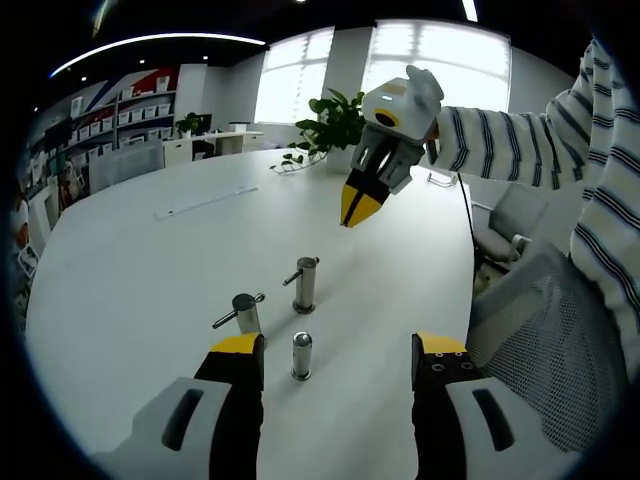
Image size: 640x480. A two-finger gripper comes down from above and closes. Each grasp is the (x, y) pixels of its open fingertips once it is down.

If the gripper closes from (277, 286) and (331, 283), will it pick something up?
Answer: Yes

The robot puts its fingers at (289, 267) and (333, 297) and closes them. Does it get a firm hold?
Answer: Yes

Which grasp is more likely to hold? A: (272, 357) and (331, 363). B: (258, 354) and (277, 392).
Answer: A

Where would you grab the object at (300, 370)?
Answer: [[265, 356], [336, 355]]

